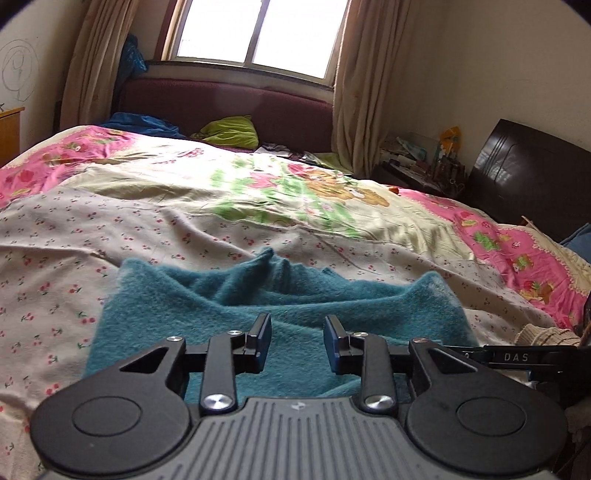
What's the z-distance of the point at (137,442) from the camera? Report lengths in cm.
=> 4.0
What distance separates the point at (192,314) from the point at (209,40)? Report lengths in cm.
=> 234.5
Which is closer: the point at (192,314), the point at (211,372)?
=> point at (211,372)
